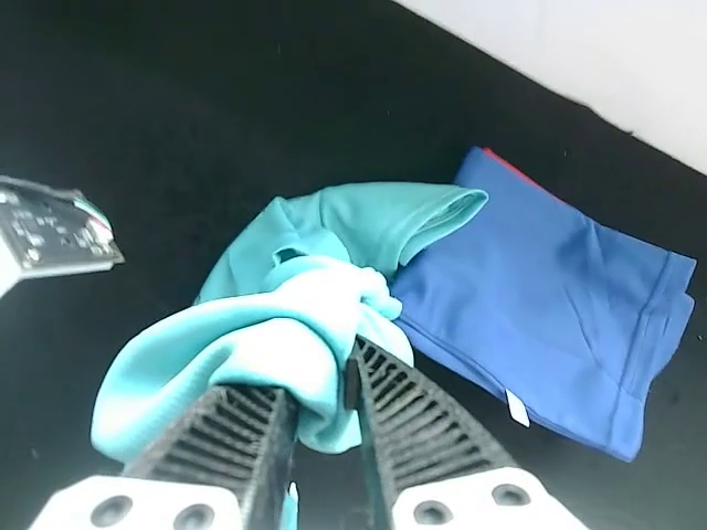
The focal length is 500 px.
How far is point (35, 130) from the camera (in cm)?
32.7
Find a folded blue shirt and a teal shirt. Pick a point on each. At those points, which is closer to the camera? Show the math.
Folded blue shirt: at (552, 320), depth ~ 33.1 cm
Teal shirt: at (298, 320), depth ~ 12.3 cm
Comparison: 12.3 < 33.1
Answer: teal shirt
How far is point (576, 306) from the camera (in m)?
0.338
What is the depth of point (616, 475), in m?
0.341
